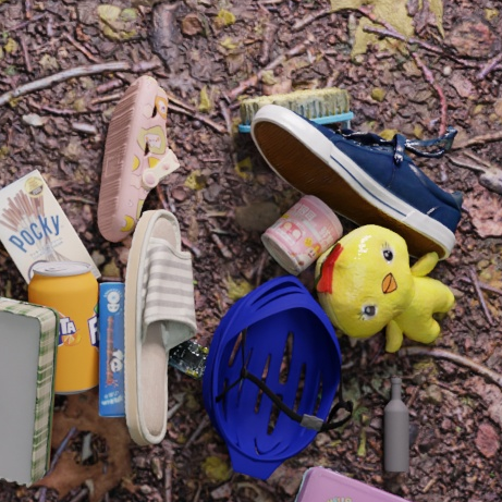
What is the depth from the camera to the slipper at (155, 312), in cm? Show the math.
Opposite edges: (158, 210), (158, 443)
Real span parallel to the image plane ~ 26.6 cm
Apparent span = 443 - 210 = 233 px
Focal length ~ 1000 px
Depth = focal length * real span / apparent span = 1000 * 26.6 / 233 = 114.2 cm
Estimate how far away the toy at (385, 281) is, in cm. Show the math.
Opposite edges: (316, 291), (452, 292)
Real span parallel to the image plane ~ 16.2 cm
Apparent span = sqrt((452 - 316)**2 + (292 - 291)**2) = 136 px
Depth = focal length * real span / apparent span = 1000 * 16.2 / 136 = 119.1 cm
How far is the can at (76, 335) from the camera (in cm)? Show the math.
Opposite edges: (63, 260), (63, 394)
Real span parallel to the image plane ~ 15.3 cm
Apparent span = 394 - 260 = 134 px
Depth = focal length * real span / apparent span = 1000 * 15.3 / 134 = 114.2 cm
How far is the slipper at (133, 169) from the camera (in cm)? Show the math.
Opposite edges: (145, 74), (124, 239)
Real span parallel to the image plane ~ 19.6 cm
Apparent span = sqrt((145 - 124)**2 + (239 - 74)**2) = 166 px
Depth = focal length * real span / apparent span = 1000 * 19.6 / 166 = 118.1 cm
